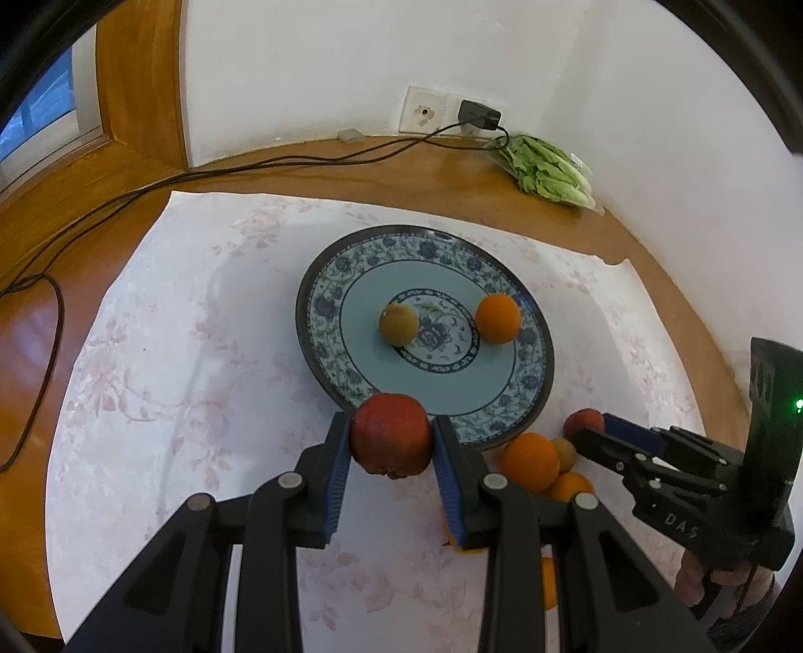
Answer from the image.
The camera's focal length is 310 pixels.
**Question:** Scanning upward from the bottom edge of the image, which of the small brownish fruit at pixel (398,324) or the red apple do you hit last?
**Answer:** the small brownish fruit

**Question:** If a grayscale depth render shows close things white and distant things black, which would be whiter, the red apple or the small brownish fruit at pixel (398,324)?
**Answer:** the red apple

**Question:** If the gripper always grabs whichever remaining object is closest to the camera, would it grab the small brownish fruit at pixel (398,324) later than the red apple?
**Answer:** yes

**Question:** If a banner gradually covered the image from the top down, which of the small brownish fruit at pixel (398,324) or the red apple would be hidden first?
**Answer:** the small brownish fruit

